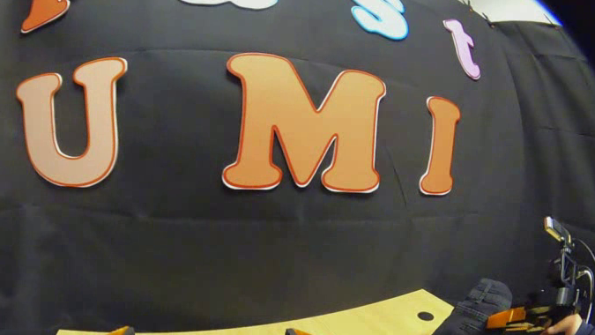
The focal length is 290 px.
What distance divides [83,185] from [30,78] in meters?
0.304

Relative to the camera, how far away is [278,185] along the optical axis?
55.5 centimetres

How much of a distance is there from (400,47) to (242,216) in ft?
1.867

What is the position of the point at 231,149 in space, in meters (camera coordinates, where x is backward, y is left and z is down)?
(-0.514, 0.121, -0.039)

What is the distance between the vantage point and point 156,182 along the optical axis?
48.0 centimetres

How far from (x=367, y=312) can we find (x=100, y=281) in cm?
69.8

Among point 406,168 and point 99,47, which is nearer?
point 99,47

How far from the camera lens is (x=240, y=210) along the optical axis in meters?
0.539

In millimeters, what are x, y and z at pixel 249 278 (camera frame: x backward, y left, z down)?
(-570, 96, 275)

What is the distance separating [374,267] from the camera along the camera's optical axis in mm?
636

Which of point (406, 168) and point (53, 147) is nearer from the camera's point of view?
point (53, 147)

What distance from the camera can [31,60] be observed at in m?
0.352

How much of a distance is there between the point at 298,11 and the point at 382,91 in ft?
0.830

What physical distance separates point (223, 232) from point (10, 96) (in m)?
0.581

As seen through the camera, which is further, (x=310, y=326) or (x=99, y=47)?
(x=310, y=326)

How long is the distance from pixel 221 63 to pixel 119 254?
0.488 m

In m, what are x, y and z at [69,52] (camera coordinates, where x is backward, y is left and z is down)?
(-0.386, 0.413, -0.297)

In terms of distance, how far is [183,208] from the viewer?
1.651 feet

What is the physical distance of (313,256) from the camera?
601 millimetres

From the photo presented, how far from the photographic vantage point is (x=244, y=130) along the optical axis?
1.685ft

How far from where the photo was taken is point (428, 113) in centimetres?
60.2
